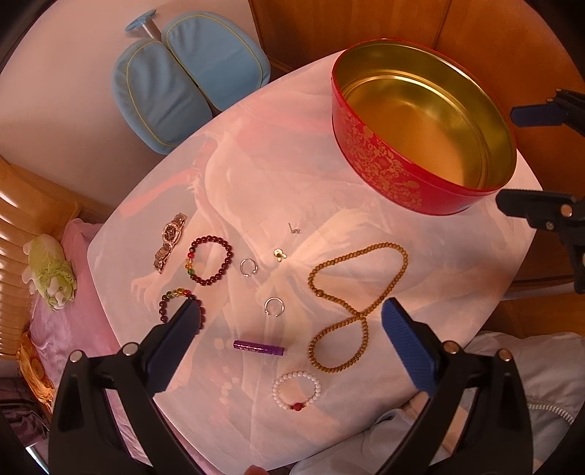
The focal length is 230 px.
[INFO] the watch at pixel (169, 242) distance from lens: 26.5 cm
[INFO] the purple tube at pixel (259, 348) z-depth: 23.3 cm
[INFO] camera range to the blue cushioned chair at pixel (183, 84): 45.2 cm
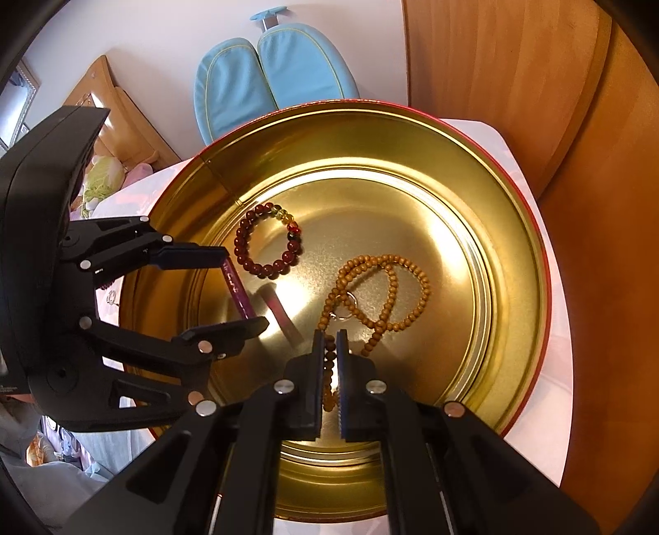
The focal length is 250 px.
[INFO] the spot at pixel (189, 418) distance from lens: 5.8 cm
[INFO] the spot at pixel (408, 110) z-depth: 14.5 cm
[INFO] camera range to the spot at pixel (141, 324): 14.3 cm
